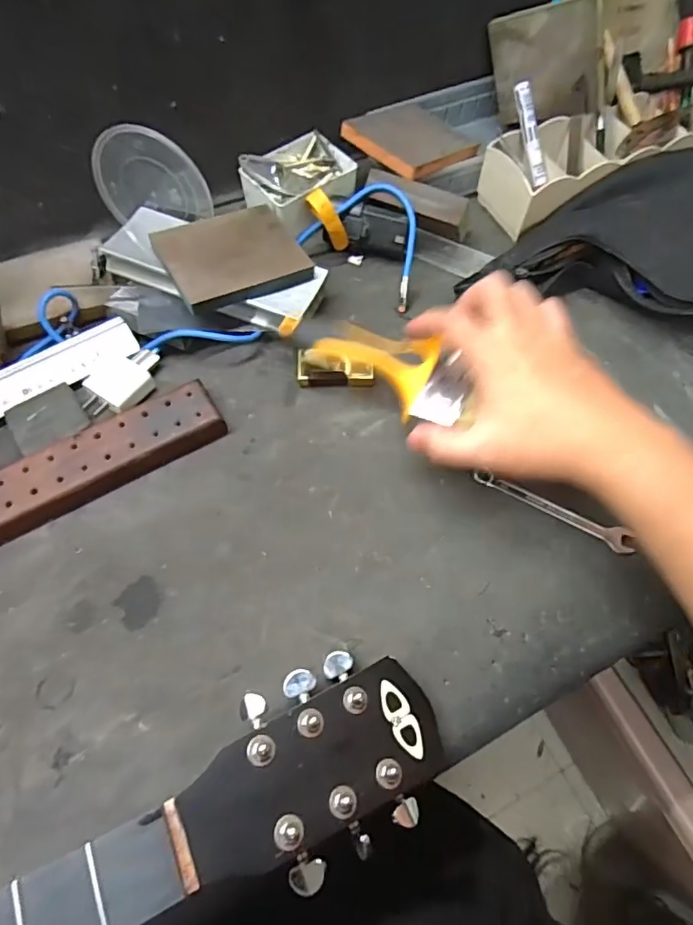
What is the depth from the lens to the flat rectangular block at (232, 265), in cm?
47.4
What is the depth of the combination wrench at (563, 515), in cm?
41.5
